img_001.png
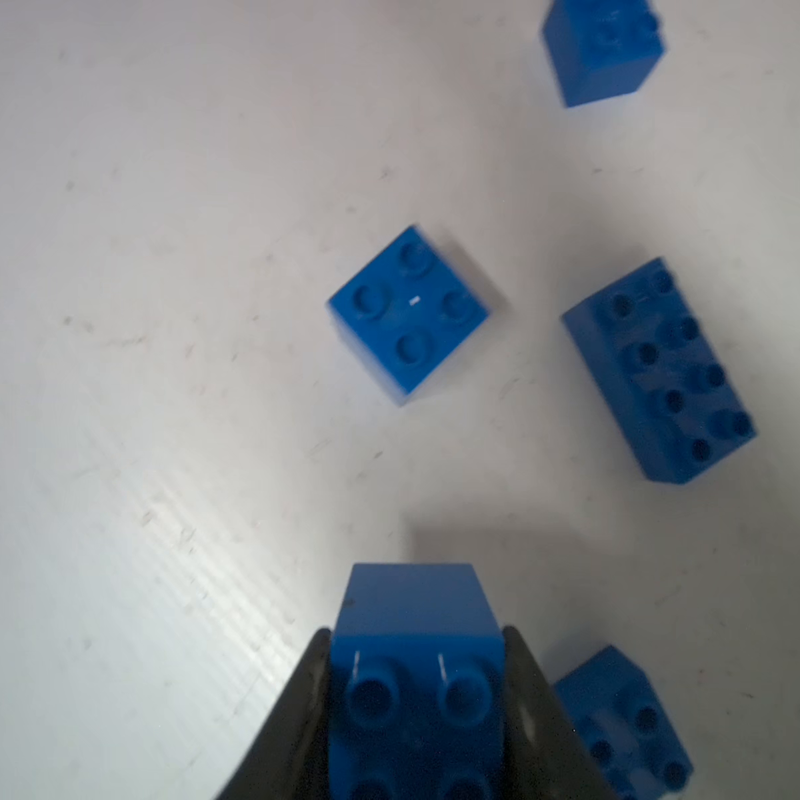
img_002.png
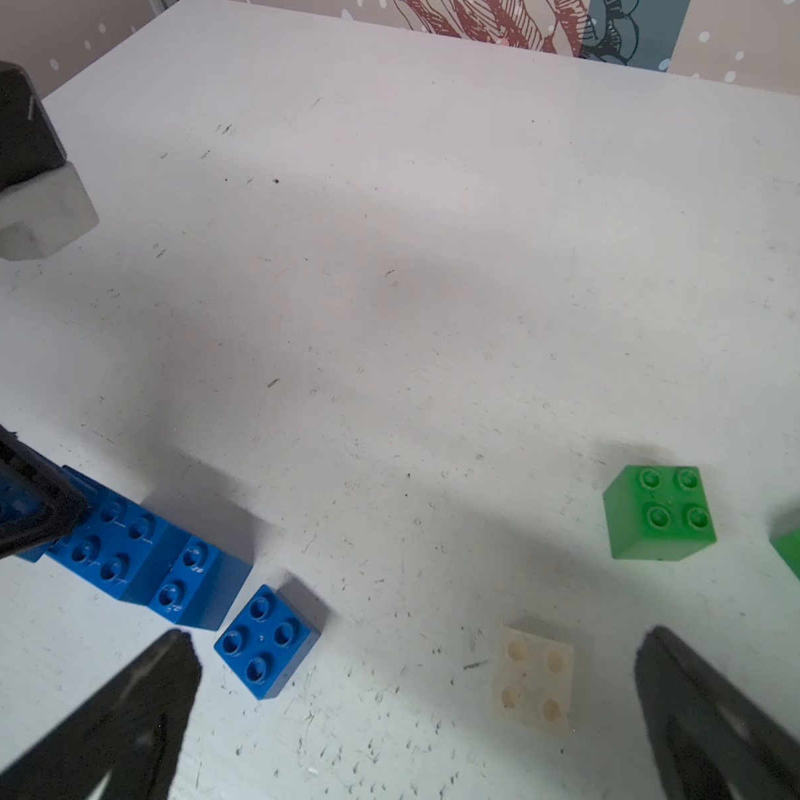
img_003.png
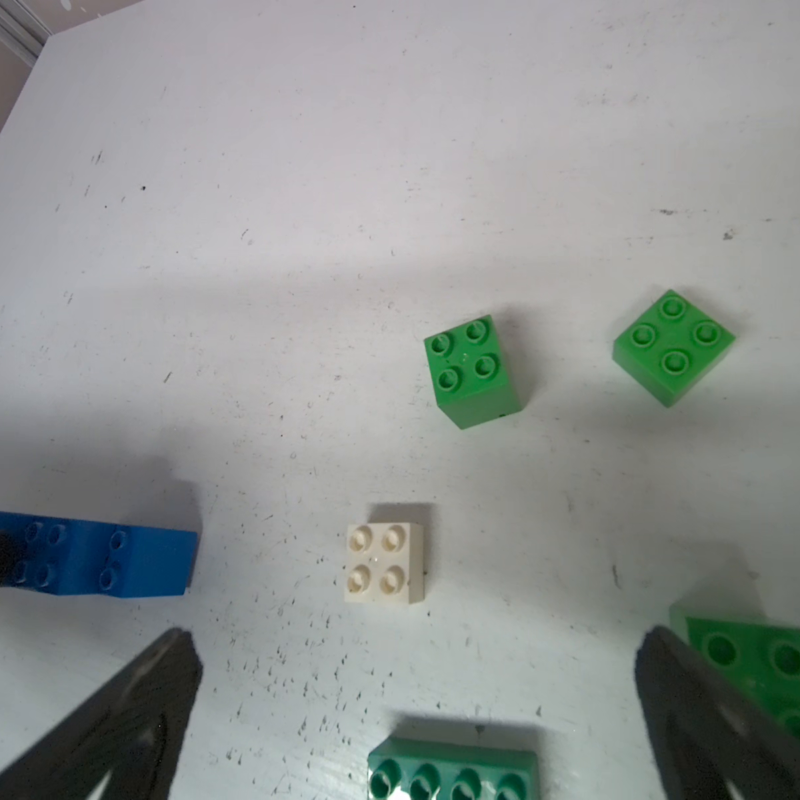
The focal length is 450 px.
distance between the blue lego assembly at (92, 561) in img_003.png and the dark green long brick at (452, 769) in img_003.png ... 186 mm
